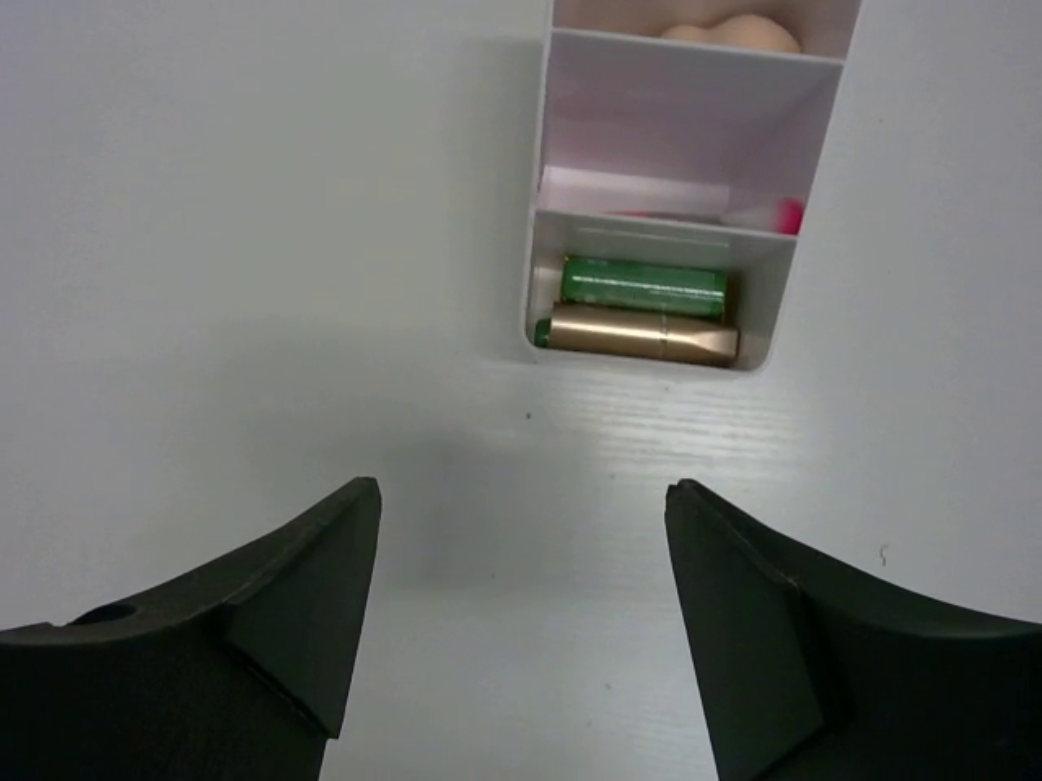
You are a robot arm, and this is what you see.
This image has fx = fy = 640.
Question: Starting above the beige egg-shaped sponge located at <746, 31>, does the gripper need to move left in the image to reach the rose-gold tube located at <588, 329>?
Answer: yes

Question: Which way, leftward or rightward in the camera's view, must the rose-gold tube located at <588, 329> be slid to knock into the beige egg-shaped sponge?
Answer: rightward

